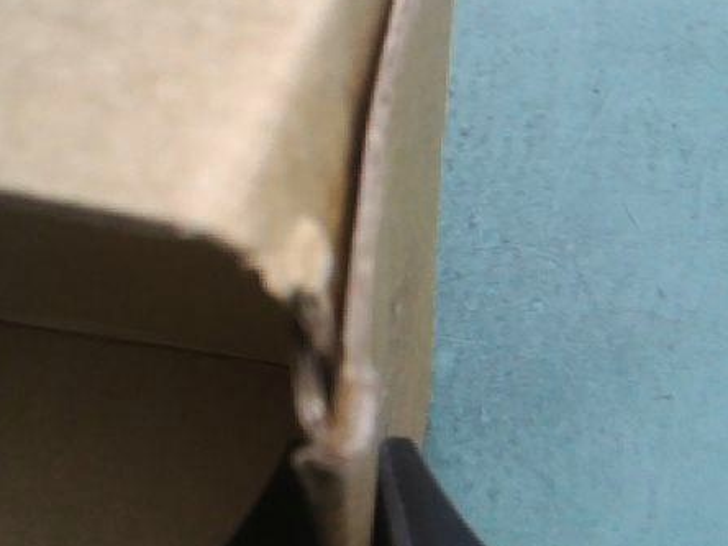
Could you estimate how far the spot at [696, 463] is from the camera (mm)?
The depth is 252 mm.
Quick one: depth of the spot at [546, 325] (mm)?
Estimated at 274 mm.
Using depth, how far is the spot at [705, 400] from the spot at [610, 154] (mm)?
~95 mm
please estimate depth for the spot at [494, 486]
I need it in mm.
It's 251 mm away.
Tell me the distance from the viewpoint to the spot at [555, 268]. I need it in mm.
Roughly 283 mm.
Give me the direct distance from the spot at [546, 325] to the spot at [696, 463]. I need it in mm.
Just about 61 mm.
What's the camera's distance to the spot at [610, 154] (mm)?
Looks like 302 mm.
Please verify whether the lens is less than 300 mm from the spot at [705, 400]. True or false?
True
